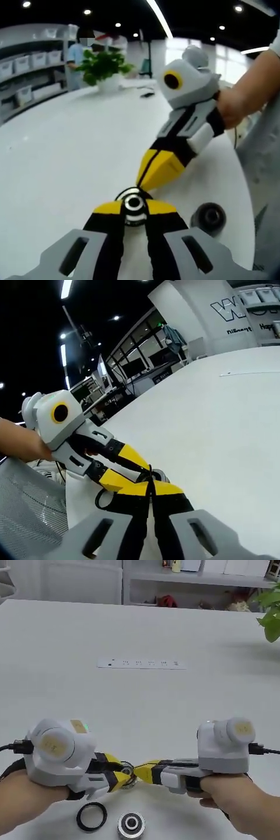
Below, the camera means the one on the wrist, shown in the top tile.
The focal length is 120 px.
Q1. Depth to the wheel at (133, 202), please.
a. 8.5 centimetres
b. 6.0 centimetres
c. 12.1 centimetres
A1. c

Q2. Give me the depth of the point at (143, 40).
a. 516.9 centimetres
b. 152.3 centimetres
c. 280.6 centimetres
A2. b

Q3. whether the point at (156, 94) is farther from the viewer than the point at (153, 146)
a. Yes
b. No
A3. a

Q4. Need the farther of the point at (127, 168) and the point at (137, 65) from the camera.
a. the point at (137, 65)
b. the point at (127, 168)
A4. a

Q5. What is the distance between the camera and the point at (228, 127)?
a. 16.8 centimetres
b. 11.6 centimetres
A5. a

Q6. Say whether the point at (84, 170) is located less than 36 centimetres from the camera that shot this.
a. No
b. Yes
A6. b

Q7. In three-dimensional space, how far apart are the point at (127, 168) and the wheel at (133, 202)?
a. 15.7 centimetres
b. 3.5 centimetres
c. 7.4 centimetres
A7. c

